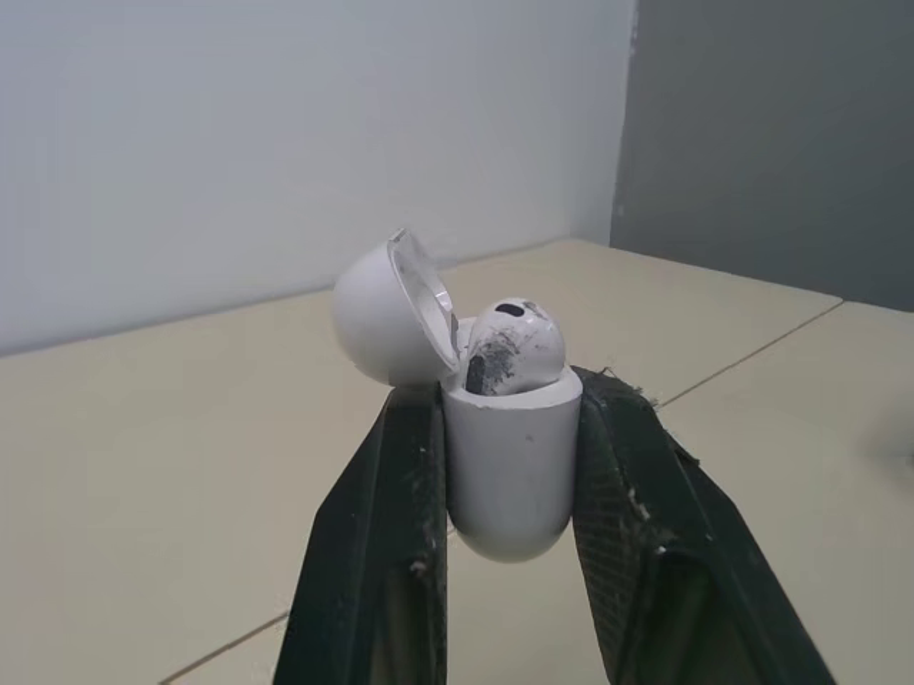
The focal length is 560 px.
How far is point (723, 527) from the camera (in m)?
0.061
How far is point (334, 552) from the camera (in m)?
0.061
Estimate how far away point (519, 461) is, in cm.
7.6
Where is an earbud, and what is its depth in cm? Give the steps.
Pixel: (516, 350)
Edges: (468, 344), (562, 350)
Size in the image = sqrt((562 - 468)^2 + (350 - 344)^2) = 94 px
Actual size: about 1.3 cm
Distance from the camera = focal length * actual size / size in the image = 560 * 1.3 / 94 = 7.7 cm
